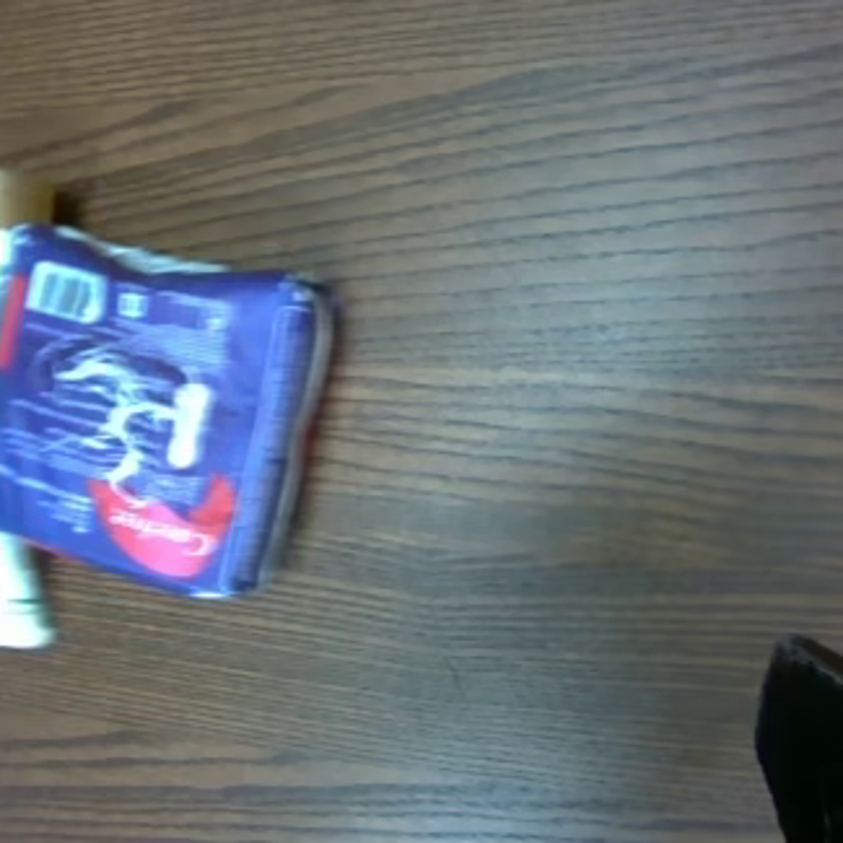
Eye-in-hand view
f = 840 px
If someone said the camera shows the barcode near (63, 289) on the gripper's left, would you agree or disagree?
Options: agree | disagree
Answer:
agree
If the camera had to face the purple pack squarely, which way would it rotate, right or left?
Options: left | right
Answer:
left
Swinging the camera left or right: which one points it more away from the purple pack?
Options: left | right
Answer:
right
